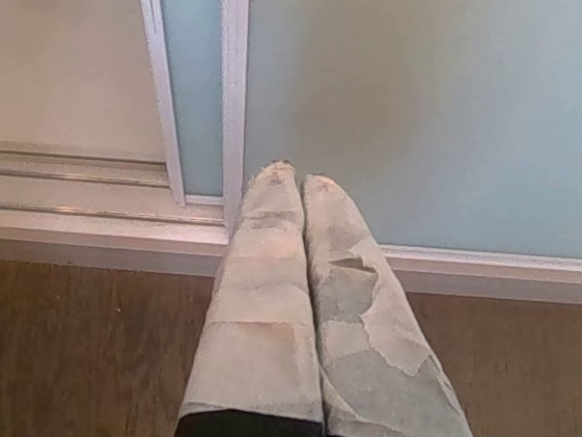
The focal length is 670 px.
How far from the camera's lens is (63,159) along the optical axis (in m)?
0.712

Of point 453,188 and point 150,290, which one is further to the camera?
point 150,290

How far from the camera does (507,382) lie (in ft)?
2.363

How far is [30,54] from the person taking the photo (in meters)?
0.764

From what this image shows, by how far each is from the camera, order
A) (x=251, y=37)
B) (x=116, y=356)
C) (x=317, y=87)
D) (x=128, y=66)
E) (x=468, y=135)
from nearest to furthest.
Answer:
(x=251, y=37) < (x=317, y=87) < (x=468, y=135) < (x=116, y=356) < (x=128, y=66)

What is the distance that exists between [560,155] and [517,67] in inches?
4.64

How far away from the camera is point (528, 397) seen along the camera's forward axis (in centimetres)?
71.6

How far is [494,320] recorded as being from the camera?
75.0 cm

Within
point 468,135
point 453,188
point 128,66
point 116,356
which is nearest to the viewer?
point 468,135

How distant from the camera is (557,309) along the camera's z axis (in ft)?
2.500

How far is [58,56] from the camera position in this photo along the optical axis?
766mm

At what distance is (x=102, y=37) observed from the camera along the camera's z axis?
78.5cm

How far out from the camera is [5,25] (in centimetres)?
77.9

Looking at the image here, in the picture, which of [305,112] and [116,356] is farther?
[116,356]

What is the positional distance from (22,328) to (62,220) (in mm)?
127

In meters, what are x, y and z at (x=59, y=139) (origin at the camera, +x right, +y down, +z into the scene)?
(-0.256, -0.087, 0.720)

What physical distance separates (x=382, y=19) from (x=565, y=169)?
232 mm

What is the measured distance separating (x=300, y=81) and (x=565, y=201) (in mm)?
278

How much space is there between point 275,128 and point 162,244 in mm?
235

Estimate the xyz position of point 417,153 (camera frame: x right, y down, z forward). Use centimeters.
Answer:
(10.0, -5.2, 54.4)

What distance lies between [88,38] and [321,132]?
0.400 metres

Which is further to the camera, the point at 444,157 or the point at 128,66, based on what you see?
the point at 128,66

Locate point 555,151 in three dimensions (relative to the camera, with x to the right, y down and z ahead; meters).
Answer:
(0.203, -0.052, 0.536)
